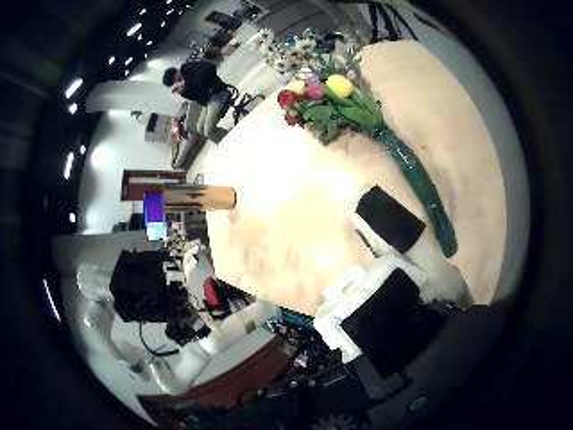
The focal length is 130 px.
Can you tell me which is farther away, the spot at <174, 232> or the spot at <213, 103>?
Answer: The spot at <174, 232> is farther.
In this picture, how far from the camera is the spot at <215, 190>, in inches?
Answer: That's 20.5 in.
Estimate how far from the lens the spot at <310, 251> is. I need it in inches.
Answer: It's roughly 14.4 in from the lens.
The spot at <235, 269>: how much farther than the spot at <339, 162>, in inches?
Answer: Around 13.4 in deeper.
